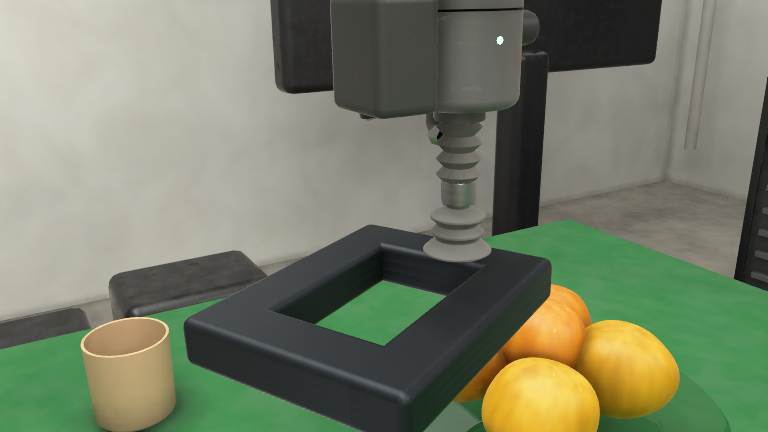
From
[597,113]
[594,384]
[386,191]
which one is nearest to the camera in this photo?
[594,384]

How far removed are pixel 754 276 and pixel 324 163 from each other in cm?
188.0

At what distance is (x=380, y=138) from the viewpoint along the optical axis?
3.327m

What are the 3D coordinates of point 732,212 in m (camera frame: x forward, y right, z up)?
(3.878, 2.047, 0.021)

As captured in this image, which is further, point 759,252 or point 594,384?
point 759,252

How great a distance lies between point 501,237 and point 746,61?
343.0cm

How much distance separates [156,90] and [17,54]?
0.509 metres

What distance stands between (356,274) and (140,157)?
8.957 feet

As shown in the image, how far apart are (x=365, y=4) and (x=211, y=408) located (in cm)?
65.7

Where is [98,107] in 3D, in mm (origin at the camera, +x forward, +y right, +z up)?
(2628, -1136, 432)

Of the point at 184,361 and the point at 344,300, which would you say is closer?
the point at 344,300

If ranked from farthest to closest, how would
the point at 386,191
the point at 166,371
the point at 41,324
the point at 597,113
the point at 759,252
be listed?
the point at 597,113 → the point at 386,191 → the point at 759,252 → the point at 41,324 → the point at 166,371

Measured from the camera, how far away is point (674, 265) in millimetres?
1136

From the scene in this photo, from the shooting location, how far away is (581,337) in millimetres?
582

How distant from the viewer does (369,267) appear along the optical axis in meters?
0.244

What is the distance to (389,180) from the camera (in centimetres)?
342.2

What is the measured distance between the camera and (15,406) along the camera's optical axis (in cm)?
75.9

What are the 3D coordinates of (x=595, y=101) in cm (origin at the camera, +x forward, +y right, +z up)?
(403.1, 129.1, 69.9)

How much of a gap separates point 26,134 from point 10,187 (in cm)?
21.5

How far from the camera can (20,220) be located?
2593mm

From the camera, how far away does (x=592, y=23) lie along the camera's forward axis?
241.7cm

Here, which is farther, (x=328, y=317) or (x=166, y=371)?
(x=328, y=317)

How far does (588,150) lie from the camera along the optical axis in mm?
4114
